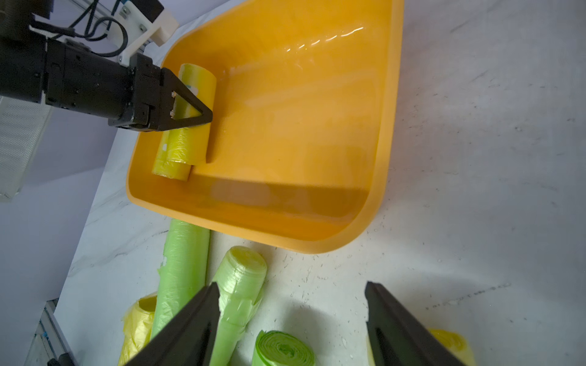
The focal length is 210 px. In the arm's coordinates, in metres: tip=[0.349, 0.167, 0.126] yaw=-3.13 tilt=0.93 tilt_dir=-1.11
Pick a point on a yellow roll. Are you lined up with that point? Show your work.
Yellow roll: pixel (188, 140)
Going straight down, the gripper lands at: (352, 278)
Gap right in the picture ≈ -0.201 m
Gap up in the picture ≈ 0.160 m
Picture right, in the arm's axes = (cos(yaw), sin(yaw)) = (cos(-3.13), sin(-3.13)) = (-1.000, -0.012)
Picture up, in the arm's axes = (-sin(yaw), cos(yaw)) = (0.012, -1.000)
Move = gap right * picture right + gap up * picture up = -0.201 * (-1.000, -0.012) + 0.160 * (0.012, -1.000) = (0.203, -0.158) m
Goal = tip + move = (0.349, 0.167) + (0.203, -0.158) = (0.552, 0.009) m
Length of the move = sqrt(0.203^2 + (-0.158)^2) = 0.257 m
Lined up (within 0.02 m)? 0.257 >= 0.02, so no
